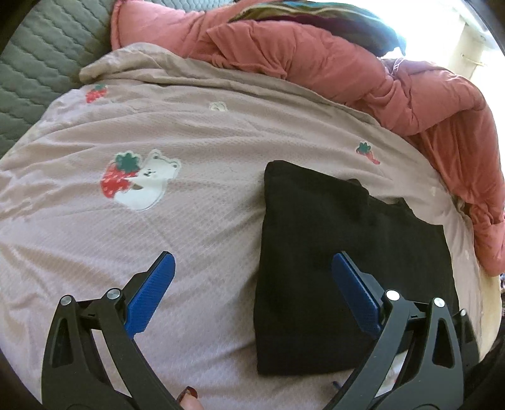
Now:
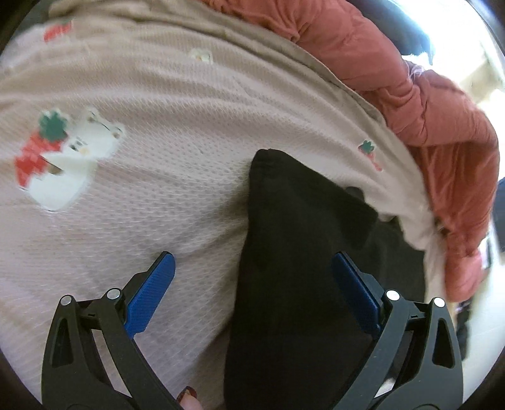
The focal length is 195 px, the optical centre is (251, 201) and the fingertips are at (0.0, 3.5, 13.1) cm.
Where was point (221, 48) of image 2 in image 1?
[231, 98]
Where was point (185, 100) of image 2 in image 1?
[215, 140]
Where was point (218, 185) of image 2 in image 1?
[246, 186]
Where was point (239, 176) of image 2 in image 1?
[258, 180]
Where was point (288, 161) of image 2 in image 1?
[288, 166]
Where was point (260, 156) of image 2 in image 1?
[269, 166]
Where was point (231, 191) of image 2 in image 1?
[254, 189]
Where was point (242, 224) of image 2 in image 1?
[263, 210]
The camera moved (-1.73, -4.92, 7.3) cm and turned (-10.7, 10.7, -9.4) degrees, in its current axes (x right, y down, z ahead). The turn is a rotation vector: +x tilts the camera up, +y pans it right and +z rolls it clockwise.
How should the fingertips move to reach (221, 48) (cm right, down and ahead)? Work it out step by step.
In image 1: (231, 98)
Lens distortion: too large to triangulate
Estimated depth ≈ 20.4 cm
Right of the camera ≈ -4.1 cm
Down from the camera ≈ -21.0 cm
Offset = (right, down, depth) − fingertips = (-4.1, -21.0, 20.4) − (0.0, 3.5, 13.1) = (-4.1, -24.5, 7.3) cm
Between the fingers? no
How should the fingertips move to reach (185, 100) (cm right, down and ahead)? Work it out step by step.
In image 1: (215, 140)
Lens distortion: too large to triangulate
Estimated depth ≈ 13.9 cm
Right of the camera ≈ -5.5 cm
Down from the camera ≈ -8.4 cm
Offset = (right, down, depth) − fingertips = (-5.5, -8.4, 13.9) − (0.0, 3.5, 13.1) = (-5.5, -11.9, 0.8) cm
Between the fingers? no
